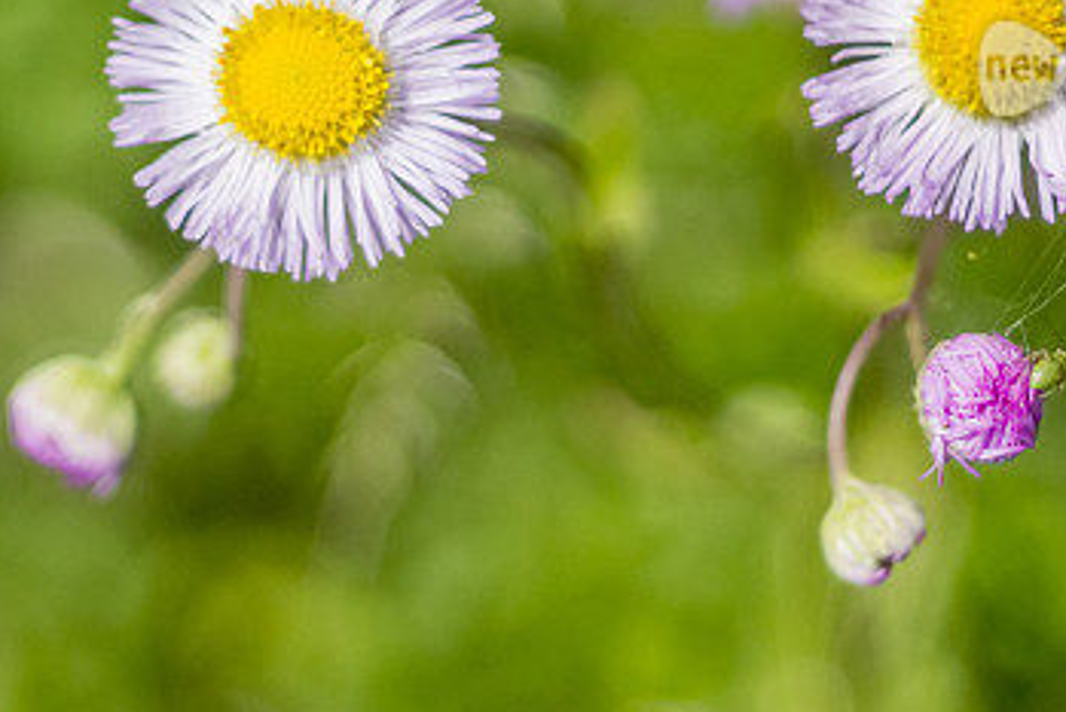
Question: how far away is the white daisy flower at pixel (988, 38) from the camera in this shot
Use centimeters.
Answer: around 13.6 cm

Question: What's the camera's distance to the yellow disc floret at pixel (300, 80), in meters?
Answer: around 0.142 m

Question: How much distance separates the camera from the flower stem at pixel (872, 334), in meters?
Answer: around 0.133 m

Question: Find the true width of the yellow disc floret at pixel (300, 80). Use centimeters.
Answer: around 1.0 cm

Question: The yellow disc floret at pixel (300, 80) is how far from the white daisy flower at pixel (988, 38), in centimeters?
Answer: around 4.0 cm

